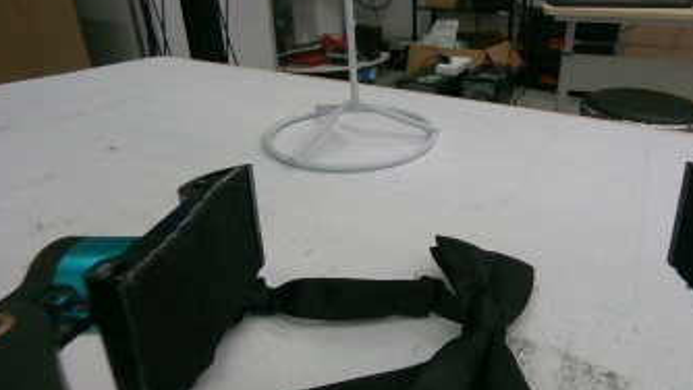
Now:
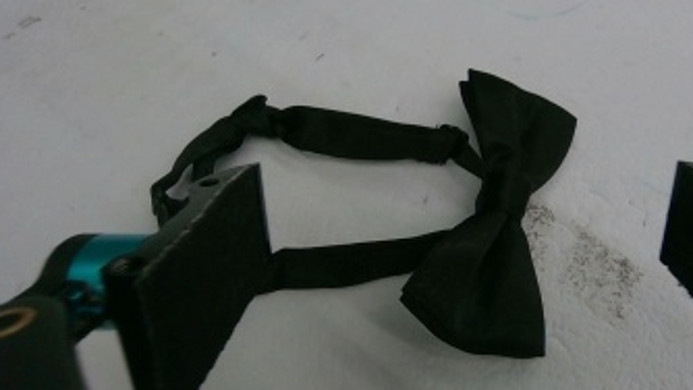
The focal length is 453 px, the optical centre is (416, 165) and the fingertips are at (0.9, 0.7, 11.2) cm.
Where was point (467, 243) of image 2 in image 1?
[460, 358]
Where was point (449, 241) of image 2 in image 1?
[442, 356]
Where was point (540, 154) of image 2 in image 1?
[508, 292]
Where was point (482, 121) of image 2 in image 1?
[453, 272]
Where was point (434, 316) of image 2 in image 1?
out of view
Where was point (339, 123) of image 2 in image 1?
[330, 287]
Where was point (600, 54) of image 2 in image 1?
[540, 224]
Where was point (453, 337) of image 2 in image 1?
out of view
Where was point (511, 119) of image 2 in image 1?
[477, 265]
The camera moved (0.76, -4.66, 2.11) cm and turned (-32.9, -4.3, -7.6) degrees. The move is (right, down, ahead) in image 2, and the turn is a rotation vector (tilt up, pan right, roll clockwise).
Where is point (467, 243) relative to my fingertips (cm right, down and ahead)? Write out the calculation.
Match in image 1: (460, 358)
Lens distortion: small
Corrected for the turn = (460, 358) rotated by (32.9, 4.3, 7.6) degrees = (484, 94)
Shift in y = 94 - 243 = -149 px
Pixels from centre = 94 - 165 = -71 px
Depth = (focal length * move down - pixels from centre * move ahead) / shift = (453 * (-4.66) - (-71) * 2.11) / (-149) = (-2110.98 - (-149.81)) / (-149) = -1961.17 / (-149) = 13.2 cm
Right of the camera = (x - centre x) * depth / focal length = (467 - 416) * 13.2 / 453 = 1.5 cm
Down from the camera = (y - centre y) * depth / focal length = (243 - 165) * 13.2 / 453 = 2.3 cm
From the fingertips = (right, down, depth) - fingertips = (1.5, 2.3, 13.2) - (0.9, 0.7, 11.2) = (0.6, 1.6, 2.0) cm
Is that point where the fingertips would close? no
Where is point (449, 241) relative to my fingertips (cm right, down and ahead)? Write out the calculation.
Match in image 1: (442, 356)
Lens distortion: small
Corrected for the turn = (442, 356) rotated by (32.9, 4.3, 7.6) degrees = (467, 90)
Shift in y = 90 - 241 = -151 px
Pixels from centre = 90 - 165 = -75 px
Depth = (focal length * move down - pixels from centre * move ahead) / shift = (453 * (-4.66) - (-75) * 2.11) / (-151) = (-2110.98 - (-158.25)) / (-151) = -1952.73 / (-151) = 12.9 cm
Right of the camera = (x - centre x) * depth / focal length = (449 - 416) * 12.9 / 453 = 0.9 cm
Down from the camera = (y - centre y) * depth / focal length = (241 - 165) * 12.9 / 453 = 2.2 cm
From the fingertips = (right, down, depth) - fingertips = (0.9, 2.2, 12.9) - (0.9, 0.7, 11.2) = (0.0, 1.5, 1.7) cm
Is that point where the fingertips would close? no
